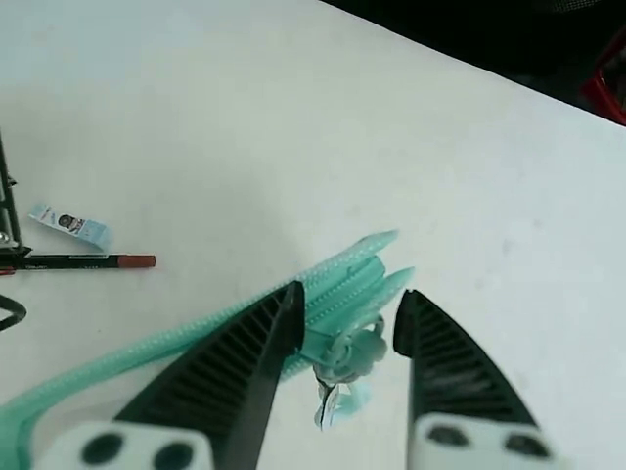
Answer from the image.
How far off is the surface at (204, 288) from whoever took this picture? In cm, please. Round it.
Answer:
about 30 cm
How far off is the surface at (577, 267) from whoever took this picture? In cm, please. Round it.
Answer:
about 32 cm
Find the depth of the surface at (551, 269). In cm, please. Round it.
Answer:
about 32 cm
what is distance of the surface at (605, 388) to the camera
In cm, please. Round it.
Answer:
about 31 cm
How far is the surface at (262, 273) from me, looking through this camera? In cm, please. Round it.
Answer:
about 31 cm
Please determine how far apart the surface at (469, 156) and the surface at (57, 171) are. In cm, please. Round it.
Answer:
about 30 cm
